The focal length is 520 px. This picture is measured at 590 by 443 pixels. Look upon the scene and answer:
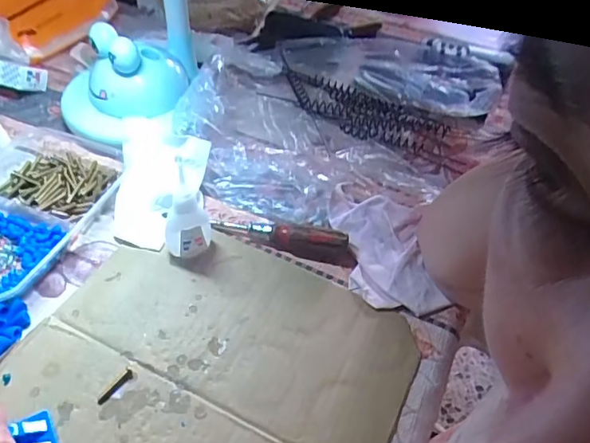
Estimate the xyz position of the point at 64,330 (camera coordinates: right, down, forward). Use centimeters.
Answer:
(-16.2, 7.6, 36.5)

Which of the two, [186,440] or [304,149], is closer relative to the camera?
[186,440]

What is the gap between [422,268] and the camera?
43.1 centimetres

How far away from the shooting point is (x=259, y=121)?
55.1 cm

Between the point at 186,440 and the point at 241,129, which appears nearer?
the point at 186,440

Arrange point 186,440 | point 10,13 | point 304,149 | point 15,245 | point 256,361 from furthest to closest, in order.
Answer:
point 10,13 > point 304,149 > point 15,245 > point 256,361 > point 186,440

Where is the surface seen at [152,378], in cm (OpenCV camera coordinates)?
(-9.5, 10.5, 34.5)

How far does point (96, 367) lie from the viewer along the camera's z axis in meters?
0.35

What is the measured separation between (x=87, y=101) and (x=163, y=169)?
0.419 ft

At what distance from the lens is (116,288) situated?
390 millimetres

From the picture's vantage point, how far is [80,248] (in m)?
0.42

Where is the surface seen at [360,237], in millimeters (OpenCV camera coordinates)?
(55, 14, 437)

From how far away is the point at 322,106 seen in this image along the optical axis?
57.9 centimetres

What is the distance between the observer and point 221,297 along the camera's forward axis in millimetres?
394

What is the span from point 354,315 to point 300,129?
0.762 ft

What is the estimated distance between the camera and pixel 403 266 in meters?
0.42

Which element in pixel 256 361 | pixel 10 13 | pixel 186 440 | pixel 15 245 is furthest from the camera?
pixel 10 13

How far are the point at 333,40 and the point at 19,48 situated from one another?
0.37 m

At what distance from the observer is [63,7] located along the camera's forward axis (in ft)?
2.15

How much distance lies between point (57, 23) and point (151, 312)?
0.49 meters

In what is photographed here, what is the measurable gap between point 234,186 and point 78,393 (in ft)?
0.69

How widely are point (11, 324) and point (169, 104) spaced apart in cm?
24.8

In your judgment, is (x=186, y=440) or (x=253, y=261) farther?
(x=253, y=261)
